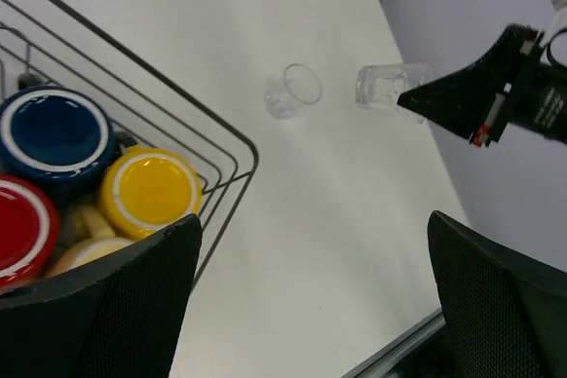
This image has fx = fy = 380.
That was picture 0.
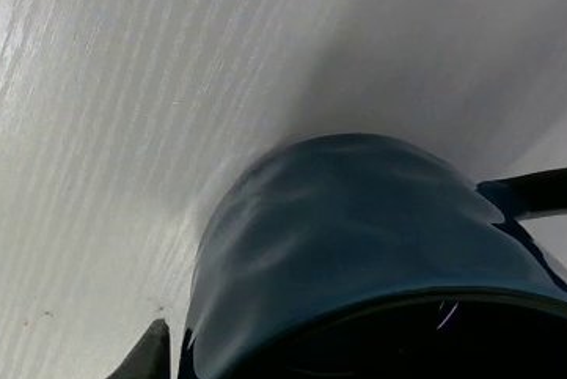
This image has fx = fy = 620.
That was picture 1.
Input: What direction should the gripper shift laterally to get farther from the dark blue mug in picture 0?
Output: right
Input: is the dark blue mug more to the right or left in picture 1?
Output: right
